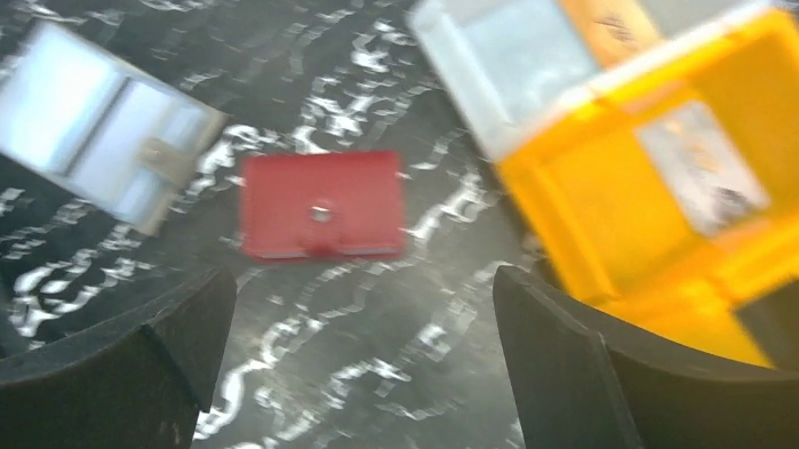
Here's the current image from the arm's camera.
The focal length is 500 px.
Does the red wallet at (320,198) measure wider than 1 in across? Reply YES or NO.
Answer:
YES
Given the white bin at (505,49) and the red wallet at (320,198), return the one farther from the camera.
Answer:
white bin
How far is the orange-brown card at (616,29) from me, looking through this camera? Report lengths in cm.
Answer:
36.6
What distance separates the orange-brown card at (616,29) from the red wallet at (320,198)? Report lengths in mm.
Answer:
254
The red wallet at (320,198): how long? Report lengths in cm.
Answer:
10.5
